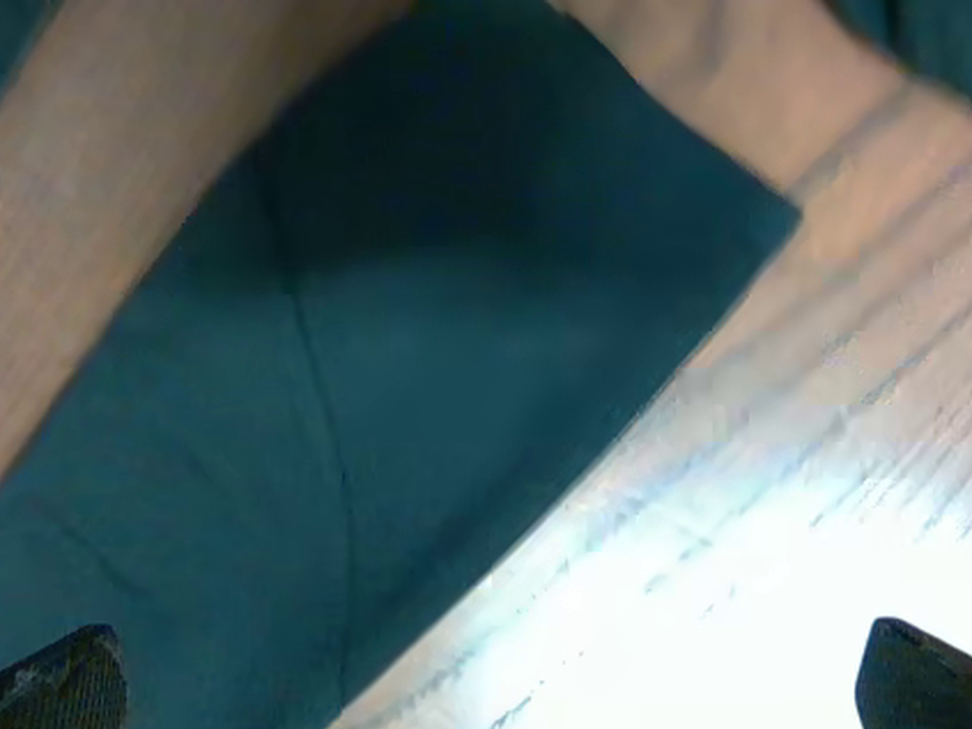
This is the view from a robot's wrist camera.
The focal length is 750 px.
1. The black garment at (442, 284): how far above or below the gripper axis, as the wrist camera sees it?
Up: 1.9 centimeters
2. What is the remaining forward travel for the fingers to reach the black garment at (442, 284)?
Approx. 12.6 centimeters
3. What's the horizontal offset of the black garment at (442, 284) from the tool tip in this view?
Left: 1.2 centimeters
